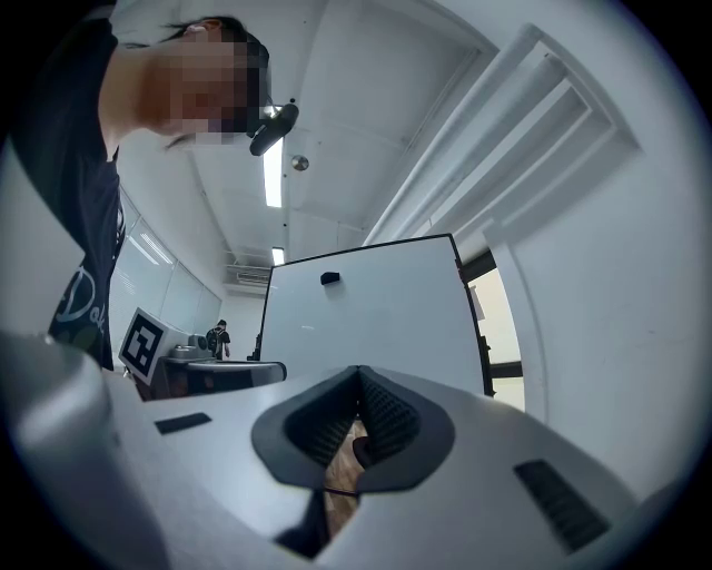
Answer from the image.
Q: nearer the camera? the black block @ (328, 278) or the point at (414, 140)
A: the black block @ (328, 278)
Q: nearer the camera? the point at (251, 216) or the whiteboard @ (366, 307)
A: the whiteboard @ (366, 307)
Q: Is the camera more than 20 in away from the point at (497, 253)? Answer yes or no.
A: yes
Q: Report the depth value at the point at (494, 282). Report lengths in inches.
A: ~43 in
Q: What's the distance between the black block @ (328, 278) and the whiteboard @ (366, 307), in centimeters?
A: ~27 cm
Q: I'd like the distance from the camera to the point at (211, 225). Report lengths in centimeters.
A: ~275 cm
